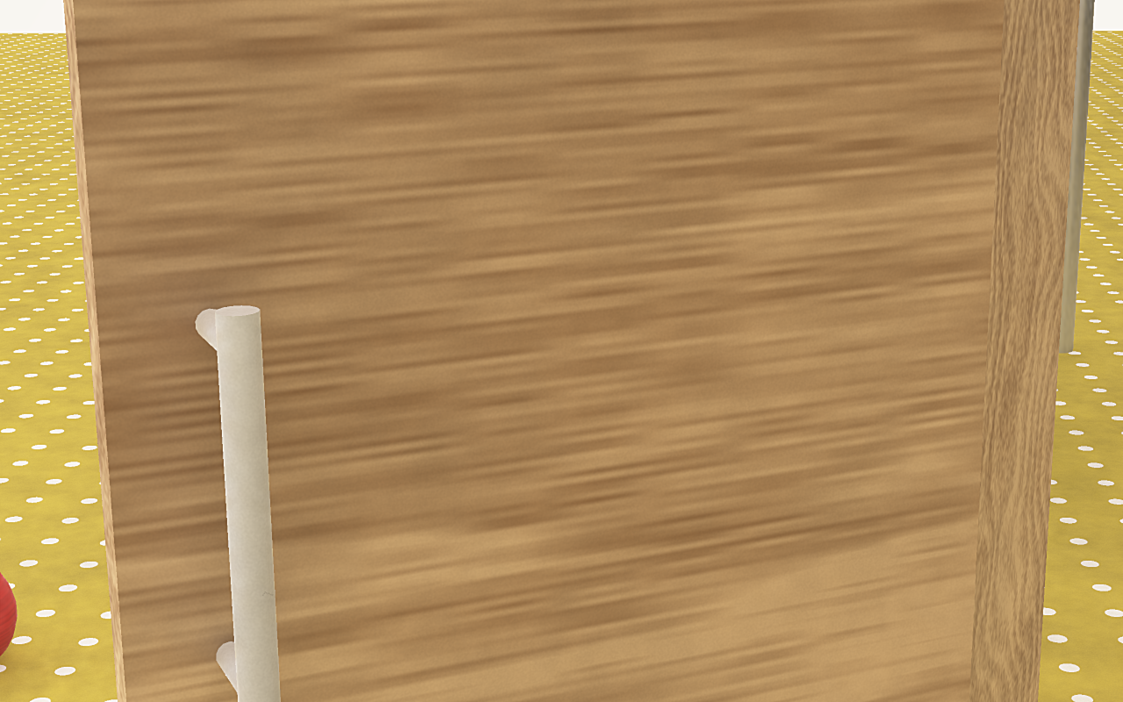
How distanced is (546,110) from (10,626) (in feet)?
2.676

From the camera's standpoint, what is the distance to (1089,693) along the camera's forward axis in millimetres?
1180

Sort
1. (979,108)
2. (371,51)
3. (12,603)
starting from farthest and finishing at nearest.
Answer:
(12,603) > (979,108) > (371,51)

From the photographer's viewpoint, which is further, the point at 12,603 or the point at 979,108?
the point at 12,603

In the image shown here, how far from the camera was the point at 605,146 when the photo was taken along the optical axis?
52.9 cm

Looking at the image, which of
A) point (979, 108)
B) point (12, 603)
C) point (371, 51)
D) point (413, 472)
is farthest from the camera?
point (12, 603)

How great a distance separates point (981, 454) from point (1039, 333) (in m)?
0.121

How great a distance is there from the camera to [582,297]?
1.761 feet

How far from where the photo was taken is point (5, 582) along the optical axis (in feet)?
4.013

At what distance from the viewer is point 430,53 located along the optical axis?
19.73 inches

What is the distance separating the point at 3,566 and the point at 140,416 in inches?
38.51

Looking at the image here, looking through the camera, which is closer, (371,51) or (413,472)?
(371,51)

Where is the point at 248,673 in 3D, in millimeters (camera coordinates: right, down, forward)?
(-80, 83, 484)

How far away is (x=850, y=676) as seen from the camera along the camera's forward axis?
1.997 feet

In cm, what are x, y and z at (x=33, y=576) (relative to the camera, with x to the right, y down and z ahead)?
(-38.9, 16.6, 139.0)

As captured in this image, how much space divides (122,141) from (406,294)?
0.088 metres

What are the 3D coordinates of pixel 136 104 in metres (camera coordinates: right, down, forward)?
(-0.107, -0.062, 0.473)

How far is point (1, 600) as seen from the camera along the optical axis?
1.205 metres

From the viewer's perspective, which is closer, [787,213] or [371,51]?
[371,51]

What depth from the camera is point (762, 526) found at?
58.1cm

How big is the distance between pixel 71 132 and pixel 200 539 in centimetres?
322.2

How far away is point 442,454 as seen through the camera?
1.740 feet
